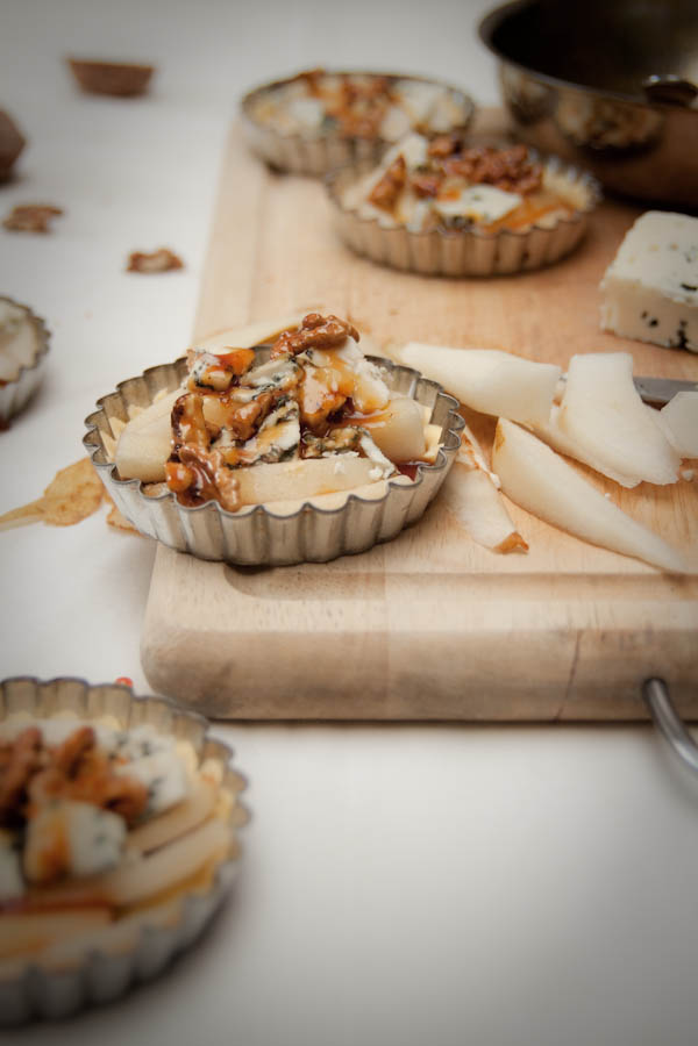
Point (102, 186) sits 702 millimetres from the camera.
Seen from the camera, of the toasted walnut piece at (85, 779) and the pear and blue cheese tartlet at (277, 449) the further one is the pear and blue cheese tartlet.
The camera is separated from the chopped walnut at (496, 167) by 578 millimetres.
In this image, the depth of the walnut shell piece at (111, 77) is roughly 805 millimetres.
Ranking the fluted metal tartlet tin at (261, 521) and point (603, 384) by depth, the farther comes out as point (603, 384).
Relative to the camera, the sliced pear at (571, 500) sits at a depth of 405 millimetres.
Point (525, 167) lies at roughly 589 millimetres from the camera.
